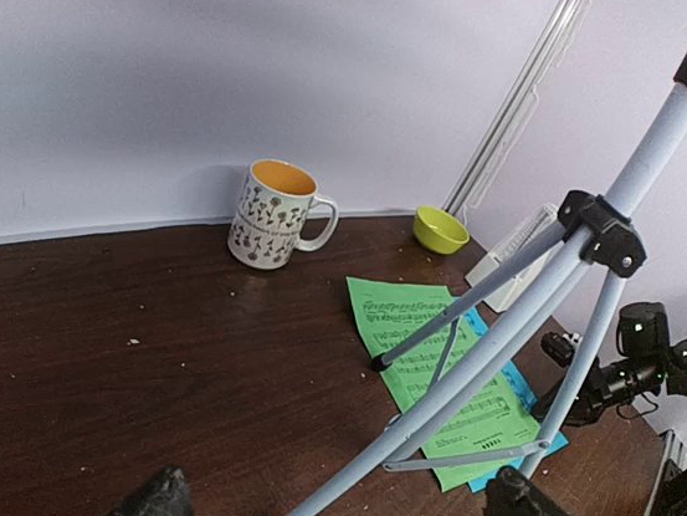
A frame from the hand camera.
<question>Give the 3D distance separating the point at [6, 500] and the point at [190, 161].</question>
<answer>44.3 cm</answer>
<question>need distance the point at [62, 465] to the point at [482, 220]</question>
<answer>94.4 cm</answer>
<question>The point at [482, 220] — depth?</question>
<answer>97.0 cm</answer>
